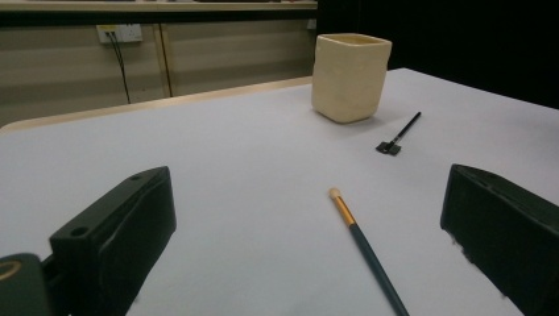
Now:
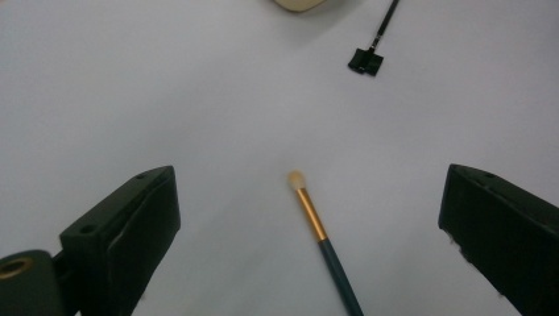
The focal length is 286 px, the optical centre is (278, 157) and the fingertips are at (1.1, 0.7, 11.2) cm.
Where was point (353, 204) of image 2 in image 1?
[378, 213]
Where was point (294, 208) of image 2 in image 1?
[331, 208]
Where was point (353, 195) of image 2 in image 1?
[378, 208]
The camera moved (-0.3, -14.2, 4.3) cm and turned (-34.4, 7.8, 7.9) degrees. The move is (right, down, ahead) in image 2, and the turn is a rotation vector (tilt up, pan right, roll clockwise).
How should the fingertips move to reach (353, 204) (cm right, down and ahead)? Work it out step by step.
Same point in image 1: (378, 213)
Lens distortion: small
With the camera's turn undone = (378, 213) rotated by (34.4, -7.8, -7.9) degrees = (336, 22)
Parallax in y = 22 - 204 = -182 px
Pixels from centre = 22 - 157 = -135 px
Depth = (focal length * move down - pixels from centre * move ahead) / parallax = (286 * (-14.2) - (-135) * 4.3) / (-182) = (-4061.2 - (-580.5)) / (-182) = -3480.7 / (-182) = 19.1 cm
Right of the camera = (x - centre x) * depth / focal length = (353 - 278) * 19.1 / 286 = 5.0 cm
Down from the camera = (y - centre y) * depth / focal length = (204 - 157) * 19.1 / 286 = 3.1 cm
Offset = (right, down, depth) - fingertips = (5.0, 3.1, 19.1) - (1.1, 0.7, 11.2) = (3.9, 2.4, 7.9) cm
Is that point where the fingertips would close? no
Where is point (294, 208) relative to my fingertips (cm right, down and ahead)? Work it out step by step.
Same point in image 1: (331, 208)
Lens distortion: small
With the camera's turn undone = (331, 208) rotated by (34.4, -7.8, -7.9) degrees = (287, 23)
Parallax in y = 23 - 208 = -185 px
Pixels from centre = 23 - 157 = -134 px
Depth = (focal length * move down - pixels from centre * move ahead) / parallax = (286 * (-14.2) - (-134) * 4.3) / (-185) = (-4061.2 - (-576.2)) / (-185) = -3485 / (-185) = 18.8 cm
Right of the camera = (x - centre x) * depth / focal length = (294 - 278) * 18.8 / 286 = 1.1 cm
Down from the camera = (y - centre y) * depth / focal length = (208 - 157) * 18.8 / 286 = 3.4 cm
Offset = (right, down, depth) - fingertips = (1.1, 3.4, 18.8) - (1.1, 0.7, 11.2) = (0.0, 2.7, 7.6) cm
Is that point where the fingertips would close? no
